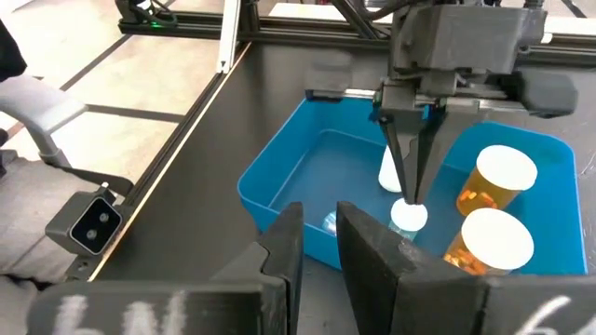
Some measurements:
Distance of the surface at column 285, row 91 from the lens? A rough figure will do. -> 451 mm
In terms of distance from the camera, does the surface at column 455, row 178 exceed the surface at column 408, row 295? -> yep
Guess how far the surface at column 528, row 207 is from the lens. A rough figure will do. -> 289 mm
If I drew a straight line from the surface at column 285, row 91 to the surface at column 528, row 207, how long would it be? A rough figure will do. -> 327 mm
